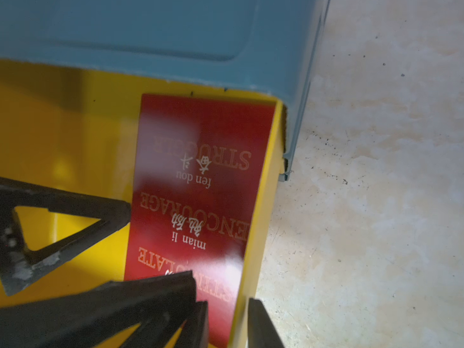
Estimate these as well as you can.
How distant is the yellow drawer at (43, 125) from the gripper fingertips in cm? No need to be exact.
18
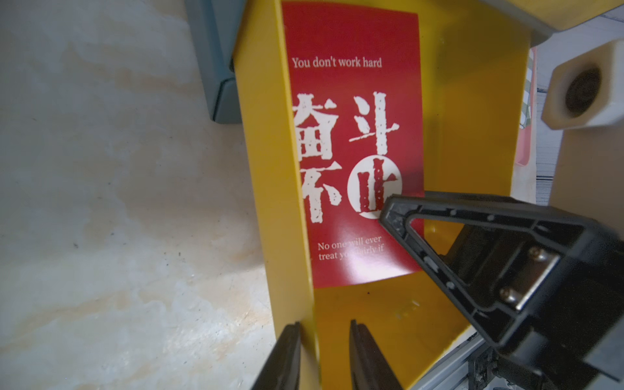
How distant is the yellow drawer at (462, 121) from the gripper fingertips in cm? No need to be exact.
19
